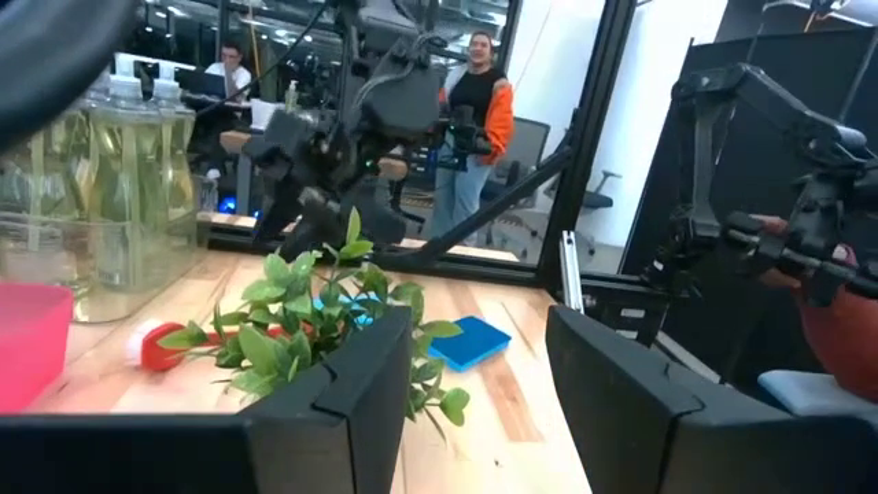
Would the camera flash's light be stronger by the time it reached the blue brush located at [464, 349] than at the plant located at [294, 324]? No
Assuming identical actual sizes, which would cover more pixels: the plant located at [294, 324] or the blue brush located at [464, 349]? The plant
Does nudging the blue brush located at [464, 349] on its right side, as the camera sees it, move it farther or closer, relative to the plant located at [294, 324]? Closer
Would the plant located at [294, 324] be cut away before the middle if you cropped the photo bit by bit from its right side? No
